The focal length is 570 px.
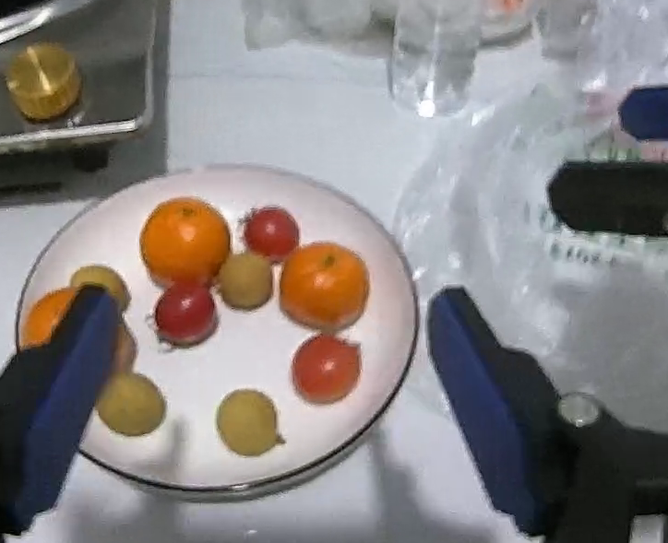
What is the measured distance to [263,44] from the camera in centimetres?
45.8

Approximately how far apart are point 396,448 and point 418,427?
0.047 ft

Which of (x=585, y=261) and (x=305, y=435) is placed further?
(x=585, y=261)

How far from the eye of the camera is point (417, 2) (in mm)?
340

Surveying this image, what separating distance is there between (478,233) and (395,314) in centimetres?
5.8

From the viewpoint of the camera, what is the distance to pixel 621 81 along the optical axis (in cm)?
33.6

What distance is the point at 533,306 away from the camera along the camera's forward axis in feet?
0.92

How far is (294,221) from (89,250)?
0.344 ft

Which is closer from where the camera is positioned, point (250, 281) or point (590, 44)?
point (250, 281)

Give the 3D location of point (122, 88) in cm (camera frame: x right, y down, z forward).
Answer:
(-11.5, -9.7, 28.1)

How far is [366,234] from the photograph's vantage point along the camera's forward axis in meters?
0.28

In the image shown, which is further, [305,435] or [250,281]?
[250,281]

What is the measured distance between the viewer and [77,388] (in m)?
0.09

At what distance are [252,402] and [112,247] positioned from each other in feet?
0.38

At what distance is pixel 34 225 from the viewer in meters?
0.31

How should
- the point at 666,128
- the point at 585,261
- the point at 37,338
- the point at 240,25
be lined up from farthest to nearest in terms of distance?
the point at 240,25
the point at 585,261
the point at 37,338
the point at 666,128

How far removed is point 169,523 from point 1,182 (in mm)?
242

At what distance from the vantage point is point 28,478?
0.07 m

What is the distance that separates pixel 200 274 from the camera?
0.26 meters

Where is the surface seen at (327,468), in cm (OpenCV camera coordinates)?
(-0.1, 8.3, 22.7)

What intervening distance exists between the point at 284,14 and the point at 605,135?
11.17 inches

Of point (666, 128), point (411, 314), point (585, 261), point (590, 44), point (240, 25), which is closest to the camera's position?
point (666, 128)

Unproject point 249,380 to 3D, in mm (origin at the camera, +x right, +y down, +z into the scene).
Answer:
(-36, 49, 245)
